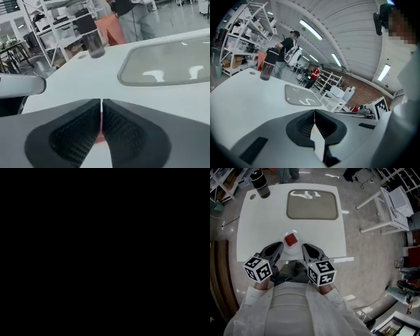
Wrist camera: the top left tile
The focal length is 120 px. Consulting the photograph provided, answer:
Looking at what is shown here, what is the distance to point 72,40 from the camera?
2.034 m

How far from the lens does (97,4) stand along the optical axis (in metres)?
2.910

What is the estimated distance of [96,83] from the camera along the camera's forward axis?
1.375 ft

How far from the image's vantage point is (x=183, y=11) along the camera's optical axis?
3123 mm

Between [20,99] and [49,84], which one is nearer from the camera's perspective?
[20,99]

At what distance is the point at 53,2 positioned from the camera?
1.559 meters

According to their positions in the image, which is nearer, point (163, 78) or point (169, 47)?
point (163, 78)

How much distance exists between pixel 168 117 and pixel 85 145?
7.2 centimetres

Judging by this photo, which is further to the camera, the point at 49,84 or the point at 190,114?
the point at 49,84

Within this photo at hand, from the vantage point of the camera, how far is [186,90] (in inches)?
9.92

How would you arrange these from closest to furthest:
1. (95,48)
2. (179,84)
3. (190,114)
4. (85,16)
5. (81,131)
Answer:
(81,131), (190,114), (179,84), (85,16), (95,48)

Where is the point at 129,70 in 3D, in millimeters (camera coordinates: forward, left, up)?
(400, -85, 45)

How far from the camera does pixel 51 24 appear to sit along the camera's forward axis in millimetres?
1618

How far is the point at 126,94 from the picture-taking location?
0.325 m

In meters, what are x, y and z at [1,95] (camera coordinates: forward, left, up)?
(0.128, 0.130, -0.025)

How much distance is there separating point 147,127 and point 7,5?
9332mm

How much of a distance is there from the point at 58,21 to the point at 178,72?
2021 mm

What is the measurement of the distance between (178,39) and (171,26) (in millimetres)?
2720

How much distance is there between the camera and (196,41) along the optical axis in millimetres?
365

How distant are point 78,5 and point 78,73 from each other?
2337mm

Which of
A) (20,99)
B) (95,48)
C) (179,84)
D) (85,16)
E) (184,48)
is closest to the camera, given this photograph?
(20,99)

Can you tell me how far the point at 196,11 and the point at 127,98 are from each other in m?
4.237

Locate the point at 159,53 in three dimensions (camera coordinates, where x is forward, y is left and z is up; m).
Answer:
(0.409, -0.205, 0.103)
